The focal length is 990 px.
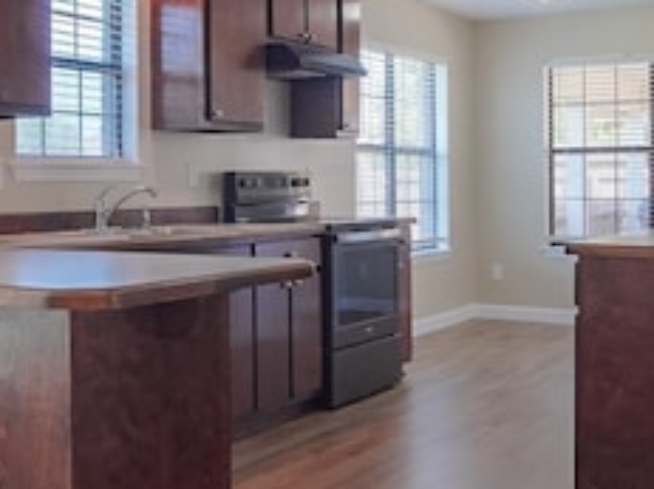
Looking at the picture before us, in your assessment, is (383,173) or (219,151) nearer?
(219,151)

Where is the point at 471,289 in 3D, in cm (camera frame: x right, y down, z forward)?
(110, 34, 816)

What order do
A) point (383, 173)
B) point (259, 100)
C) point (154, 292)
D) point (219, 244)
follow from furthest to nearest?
point (383, 173) > point (259, 100) > point (219, 244) > point (154, 292)

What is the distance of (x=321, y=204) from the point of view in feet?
19.8

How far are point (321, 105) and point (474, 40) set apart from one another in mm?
2960

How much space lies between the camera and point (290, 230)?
4.48 meters

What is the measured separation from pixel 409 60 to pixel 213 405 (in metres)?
5.09

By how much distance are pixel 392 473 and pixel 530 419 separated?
1.15 metres

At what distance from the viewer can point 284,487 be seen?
359 cm

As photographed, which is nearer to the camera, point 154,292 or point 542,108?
point 154,292

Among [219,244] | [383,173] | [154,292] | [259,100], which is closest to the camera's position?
[154,292]

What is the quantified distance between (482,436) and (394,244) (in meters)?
1.30

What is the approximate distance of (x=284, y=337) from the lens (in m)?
4.46

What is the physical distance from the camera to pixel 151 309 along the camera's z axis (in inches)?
87.3

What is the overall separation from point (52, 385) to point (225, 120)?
2784 mm

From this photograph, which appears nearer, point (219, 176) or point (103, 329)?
point (103, 329)

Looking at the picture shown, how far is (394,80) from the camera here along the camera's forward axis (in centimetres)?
701

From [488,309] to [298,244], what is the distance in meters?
3.89

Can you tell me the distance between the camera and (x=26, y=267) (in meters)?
2.17

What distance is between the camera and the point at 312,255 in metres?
4.73

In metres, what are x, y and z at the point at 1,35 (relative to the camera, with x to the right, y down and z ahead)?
(-1.11, -0.72, 3.25)

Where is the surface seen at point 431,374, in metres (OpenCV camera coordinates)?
(0.56, 0.72, 5.81)

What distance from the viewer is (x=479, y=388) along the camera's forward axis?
545 cm
